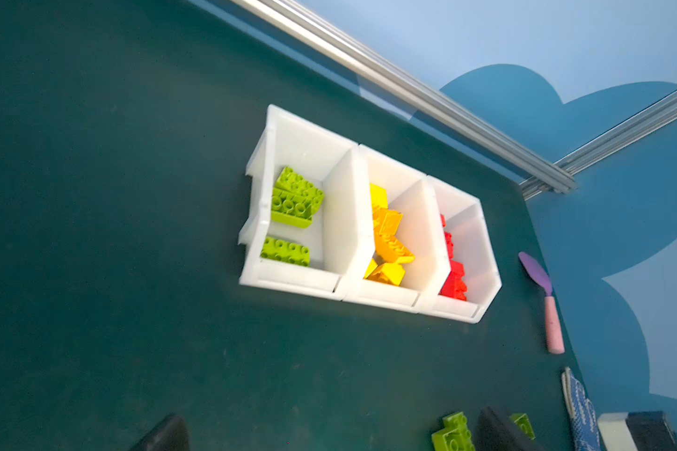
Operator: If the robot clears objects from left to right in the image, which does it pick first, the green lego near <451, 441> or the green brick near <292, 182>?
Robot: the green brick
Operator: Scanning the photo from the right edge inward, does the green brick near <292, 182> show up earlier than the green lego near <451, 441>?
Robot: no
